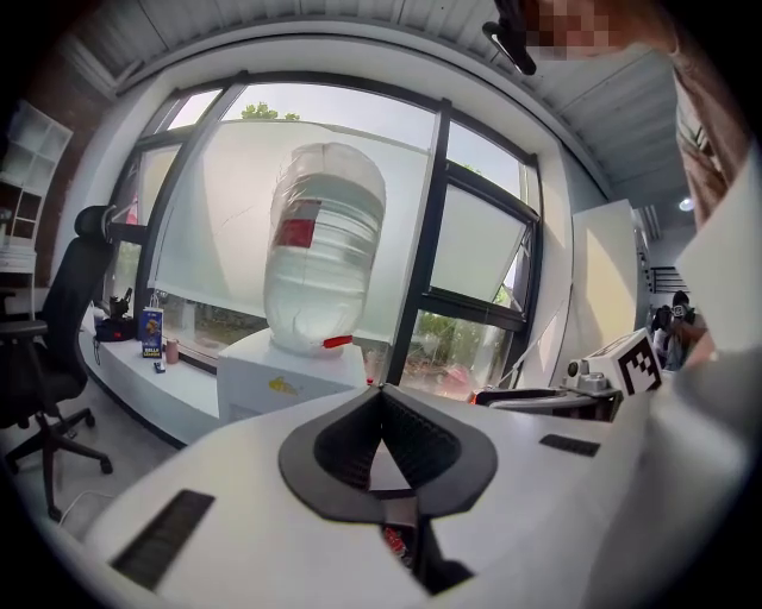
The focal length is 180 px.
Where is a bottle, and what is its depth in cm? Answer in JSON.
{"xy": [329, 201], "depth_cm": 31.3}
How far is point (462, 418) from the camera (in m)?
0.059
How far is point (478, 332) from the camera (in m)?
1.190
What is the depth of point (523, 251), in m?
1.151
